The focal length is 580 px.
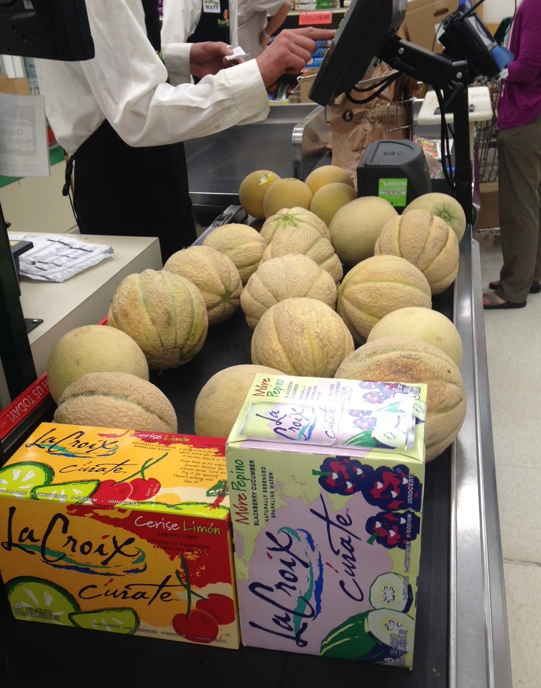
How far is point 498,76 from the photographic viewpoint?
175 cm

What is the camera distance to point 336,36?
1522 mm

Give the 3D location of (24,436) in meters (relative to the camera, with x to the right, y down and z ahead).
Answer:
(-0.44, 0.16, 1.02)

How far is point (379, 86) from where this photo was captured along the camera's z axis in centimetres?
224

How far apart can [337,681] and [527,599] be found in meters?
1.53

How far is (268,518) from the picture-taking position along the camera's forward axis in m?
0.64

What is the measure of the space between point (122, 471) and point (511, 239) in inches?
134

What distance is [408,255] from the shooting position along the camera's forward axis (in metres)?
1.38

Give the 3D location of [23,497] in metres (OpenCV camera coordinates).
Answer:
(-0.30, 0.18, 0.70)

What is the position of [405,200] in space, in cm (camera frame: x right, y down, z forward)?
(41, -43, 174)

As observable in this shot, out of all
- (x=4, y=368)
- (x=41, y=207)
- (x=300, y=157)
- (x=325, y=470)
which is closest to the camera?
(x=325, y=470)

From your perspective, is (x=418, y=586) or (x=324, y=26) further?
(x=324, y=26)

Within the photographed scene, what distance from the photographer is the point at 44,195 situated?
4.54 metres

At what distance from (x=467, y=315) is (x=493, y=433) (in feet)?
4.78

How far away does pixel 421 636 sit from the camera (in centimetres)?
72

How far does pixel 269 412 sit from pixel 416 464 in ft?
0.57

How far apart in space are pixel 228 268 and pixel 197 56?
1193mm

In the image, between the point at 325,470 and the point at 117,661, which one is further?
the point at 117,661

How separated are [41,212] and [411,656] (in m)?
4.56

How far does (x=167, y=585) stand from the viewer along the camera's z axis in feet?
2.32

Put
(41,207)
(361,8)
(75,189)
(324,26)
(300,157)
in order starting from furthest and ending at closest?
(324,26) > (41,207) > (300,157) > (75,189) > (361,8)

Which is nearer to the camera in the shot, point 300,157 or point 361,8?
point 361,8

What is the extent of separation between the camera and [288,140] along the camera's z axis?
3.29 meters
